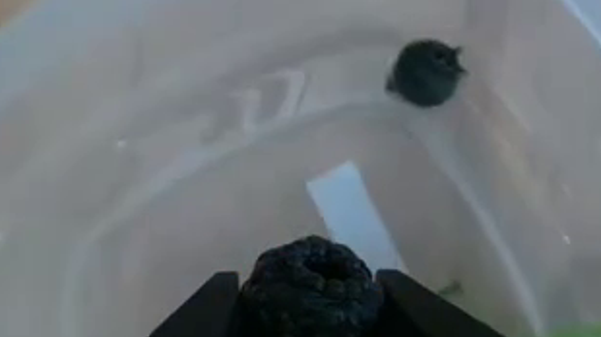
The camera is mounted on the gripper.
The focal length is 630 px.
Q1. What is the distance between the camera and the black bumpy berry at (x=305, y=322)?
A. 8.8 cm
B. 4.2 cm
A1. A

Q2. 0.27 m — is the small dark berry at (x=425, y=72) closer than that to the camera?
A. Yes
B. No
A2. A

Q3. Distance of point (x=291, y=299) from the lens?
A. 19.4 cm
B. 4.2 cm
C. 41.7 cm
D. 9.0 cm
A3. D

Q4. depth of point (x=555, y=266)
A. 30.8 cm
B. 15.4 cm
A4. B

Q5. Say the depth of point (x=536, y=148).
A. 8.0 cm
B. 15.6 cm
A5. B

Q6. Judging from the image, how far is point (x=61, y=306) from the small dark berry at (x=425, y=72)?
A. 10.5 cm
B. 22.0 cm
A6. A

